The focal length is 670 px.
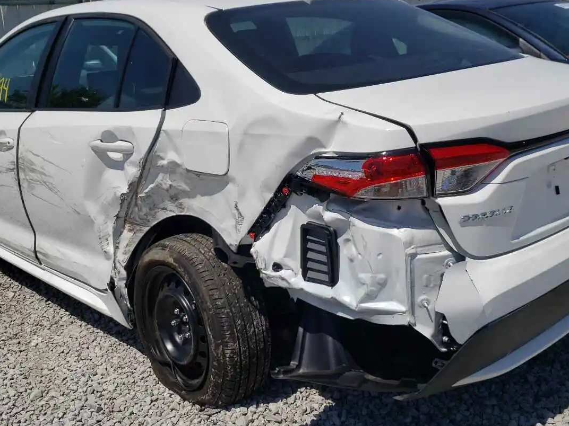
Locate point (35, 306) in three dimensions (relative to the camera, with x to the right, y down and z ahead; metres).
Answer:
(-1.50, 0.57, 4.07)

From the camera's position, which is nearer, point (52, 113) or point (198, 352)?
point (198, 352)

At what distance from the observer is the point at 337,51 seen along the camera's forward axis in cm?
278

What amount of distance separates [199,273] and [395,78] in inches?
41.3

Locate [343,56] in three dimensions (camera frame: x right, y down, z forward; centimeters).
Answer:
(24, -64, 272)

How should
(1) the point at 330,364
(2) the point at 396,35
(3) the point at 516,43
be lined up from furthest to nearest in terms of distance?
(3) the point at 516,43, (2) the point at 396,35, (1) the point at 330,364

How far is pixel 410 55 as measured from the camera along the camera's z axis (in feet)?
9.10

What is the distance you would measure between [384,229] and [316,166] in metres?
0.30

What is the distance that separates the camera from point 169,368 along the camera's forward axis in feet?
9.78

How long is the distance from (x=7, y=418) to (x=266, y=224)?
5.07ft

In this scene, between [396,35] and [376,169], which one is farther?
[396,35]

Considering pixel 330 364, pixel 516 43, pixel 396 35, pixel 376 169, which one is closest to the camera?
pixel 376 169

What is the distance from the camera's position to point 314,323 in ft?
8.06

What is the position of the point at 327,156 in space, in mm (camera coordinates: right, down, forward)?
(138, -179, 2123)

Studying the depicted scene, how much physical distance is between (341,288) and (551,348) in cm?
147

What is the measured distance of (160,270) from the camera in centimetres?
279

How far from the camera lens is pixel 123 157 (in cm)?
284

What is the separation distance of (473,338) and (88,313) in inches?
100.0

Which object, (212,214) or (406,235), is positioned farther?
(212,214)

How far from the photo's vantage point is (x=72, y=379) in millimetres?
3212

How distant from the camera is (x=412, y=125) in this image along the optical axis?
6.72 ft

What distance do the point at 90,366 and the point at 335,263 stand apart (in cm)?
172

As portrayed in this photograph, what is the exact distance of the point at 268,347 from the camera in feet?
8.75
